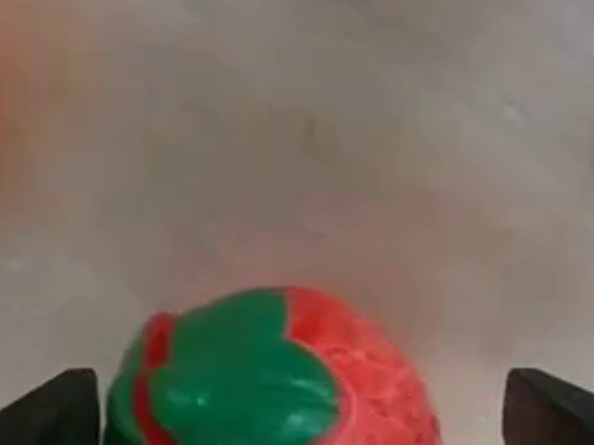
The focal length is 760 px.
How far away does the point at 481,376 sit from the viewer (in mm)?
122

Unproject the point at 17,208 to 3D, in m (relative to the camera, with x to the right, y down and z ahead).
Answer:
(-0.046, -0.002, 0.122)

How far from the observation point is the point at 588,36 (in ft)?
0.347

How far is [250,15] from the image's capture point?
0.359ft

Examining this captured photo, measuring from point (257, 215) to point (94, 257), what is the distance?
1.11 inches

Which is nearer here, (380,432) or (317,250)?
(380,432)

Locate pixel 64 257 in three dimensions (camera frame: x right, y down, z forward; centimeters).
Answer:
(-3.9, 0.6, 12.4)

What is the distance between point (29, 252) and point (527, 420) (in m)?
0.081

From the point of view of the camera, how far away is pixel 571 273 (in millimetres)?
116

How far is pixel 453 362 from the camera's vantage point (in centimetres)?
12.2

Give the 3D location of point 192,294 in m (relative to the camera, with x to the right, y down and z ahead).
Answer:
(-0.017, 0.012, 0.123)

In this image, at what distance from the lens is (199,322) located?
3.92 inches

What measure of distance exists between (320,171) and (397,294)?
23mm

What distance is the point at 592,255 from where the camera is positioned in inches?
4.50

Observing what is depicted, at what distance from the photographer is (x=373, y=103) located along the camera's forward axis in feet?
0.365

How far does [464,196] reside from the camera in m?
0.114

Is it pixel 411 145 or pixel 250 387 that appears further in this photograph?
pixel 411 145

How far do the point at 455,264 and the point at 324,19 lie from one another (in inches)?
1.61

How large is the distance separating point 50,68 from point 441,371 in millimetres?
77

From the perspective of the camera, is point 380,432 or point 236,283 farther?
point 236,283

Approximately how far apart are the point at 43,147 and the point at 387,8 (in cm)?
5.6
